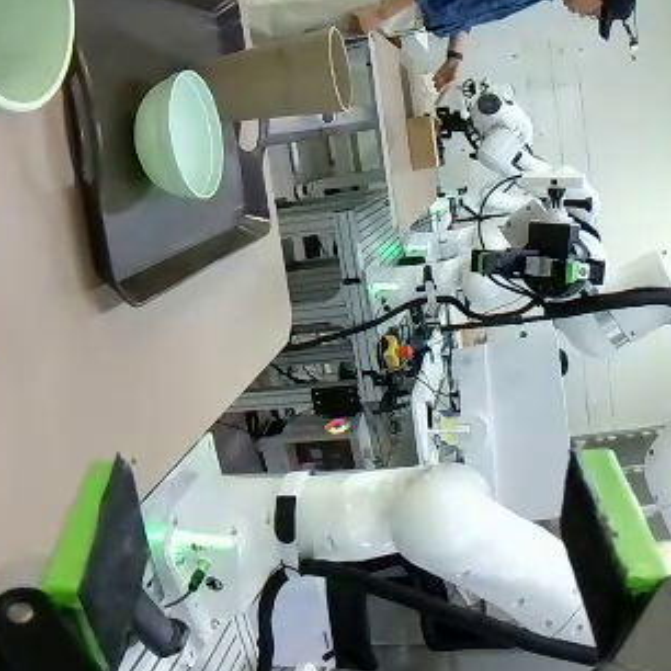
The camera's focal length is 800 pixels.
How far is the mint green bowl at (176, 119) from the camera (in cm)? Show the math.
True size ≈ 10.5 cm
Edges: (178, 73), (178, 196)
Size in the image = 196 − 73 = 123 px
Depth = focal length × true size / size in the image = 800 × 10.5 / 123 = 68.3 cm
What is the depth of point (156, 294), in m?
0.63
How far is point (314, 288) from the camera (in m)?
2.53
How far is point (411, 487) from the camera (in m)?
0.90
